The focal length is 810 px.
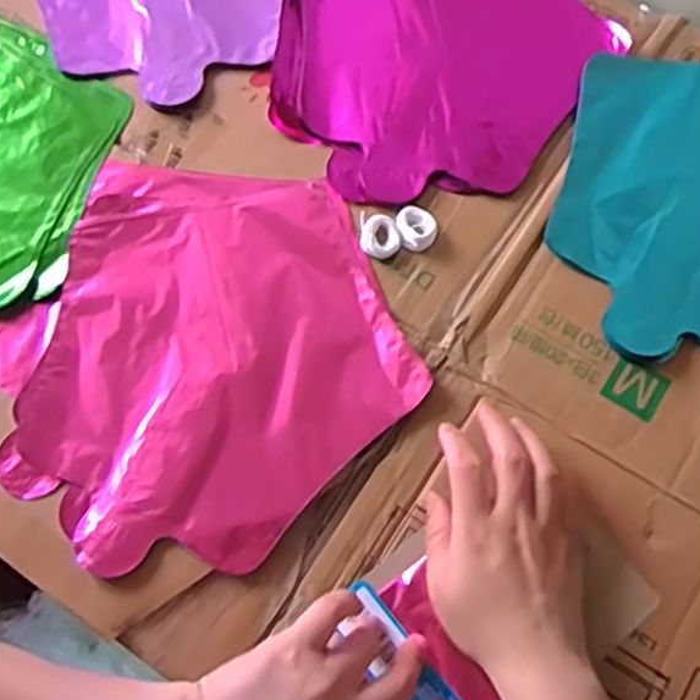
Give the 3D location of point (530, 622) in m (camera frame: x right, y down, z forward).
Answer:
(0.092, 0.138, 0.416)

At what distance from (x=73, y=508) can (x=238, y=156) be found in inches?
10.21

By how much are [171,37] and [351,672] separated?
1.487 ft

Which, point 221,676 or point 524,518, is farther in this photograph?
point 524,518

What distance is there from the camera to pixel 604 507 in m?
0.477

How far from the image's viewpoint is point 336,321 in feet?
1.678

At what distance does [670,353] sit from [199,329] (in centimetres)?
29.4

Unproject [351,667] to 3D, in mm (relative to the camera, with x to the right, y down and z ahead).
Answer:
(1, 153, 394)

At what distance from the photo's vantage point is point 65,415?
489 millimetres

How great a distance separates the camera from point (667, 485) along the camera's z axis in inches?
19.11

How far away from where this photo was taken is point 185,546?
46.7 centimetres

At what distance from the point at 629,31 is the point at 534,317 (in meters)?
0.252

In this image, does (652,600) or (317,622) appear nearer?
(317,622)

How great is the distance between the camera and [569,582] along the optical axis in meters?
0.440

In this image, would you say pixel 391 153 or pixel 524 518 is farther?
pixel 391 153

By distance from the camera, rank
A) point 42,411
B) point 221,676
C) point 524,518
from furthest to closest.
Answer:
point 42,411, point 524,518, point 221,676

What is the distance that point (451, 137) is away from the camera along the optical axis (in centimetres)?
56.3

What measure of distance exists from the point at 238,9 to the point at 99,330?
272 mm

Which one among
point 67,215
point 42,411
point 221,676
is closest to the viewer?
point 221,676

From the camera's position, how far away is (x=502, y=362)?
1.670ft

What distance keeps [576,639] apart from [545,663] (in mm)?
23

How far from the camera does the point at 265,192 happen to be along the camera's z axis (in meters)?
0.547

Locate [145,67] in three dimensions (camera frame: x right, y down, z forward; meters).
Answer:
(-0.148, -0.205, 0.582)
